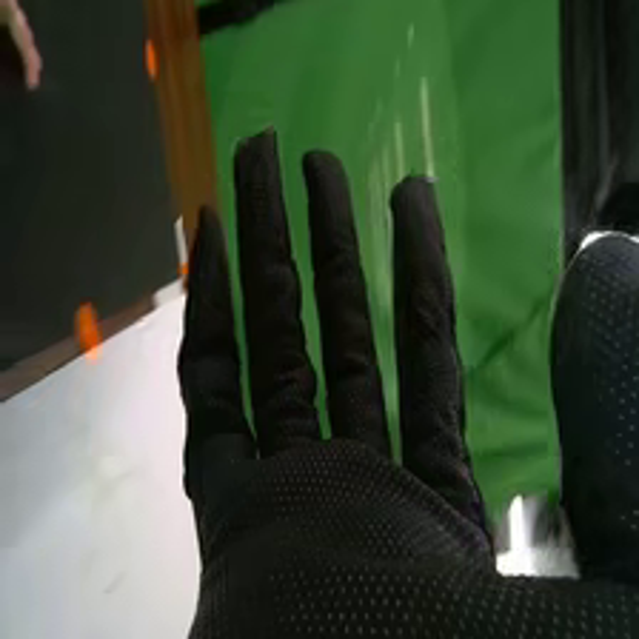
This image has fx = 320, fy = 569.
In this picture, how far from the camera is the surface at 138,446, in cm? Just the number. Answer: 23.2
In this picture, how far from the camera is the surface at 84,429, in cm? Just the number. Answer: 18.8
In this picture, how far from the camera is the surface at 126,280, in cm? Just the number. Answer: 23.8
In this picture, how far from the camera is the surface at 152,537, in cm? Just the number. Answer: 23.6
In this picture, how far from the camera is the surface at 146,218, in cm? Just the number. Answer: 27.2
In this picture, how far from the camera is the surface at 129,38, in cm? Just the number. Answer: 27.7
